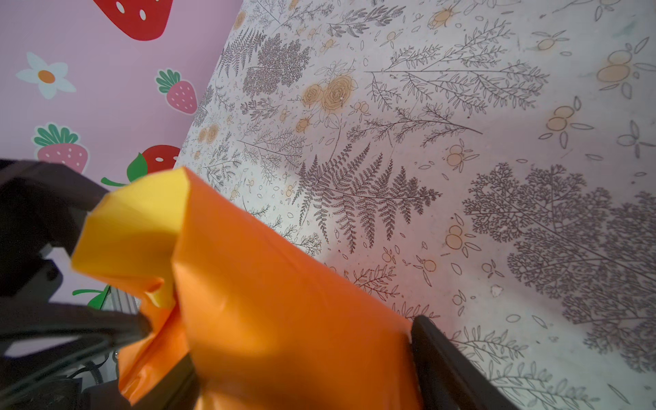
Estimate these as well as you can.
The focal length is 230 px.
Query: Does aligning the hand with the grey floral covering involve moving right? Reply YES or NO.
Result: YES
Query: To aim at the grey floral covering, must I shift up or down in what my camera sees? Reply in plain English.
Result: Shift up.
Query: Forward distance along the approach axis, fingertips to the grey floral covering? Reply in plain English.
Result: It's 13.6 cm.
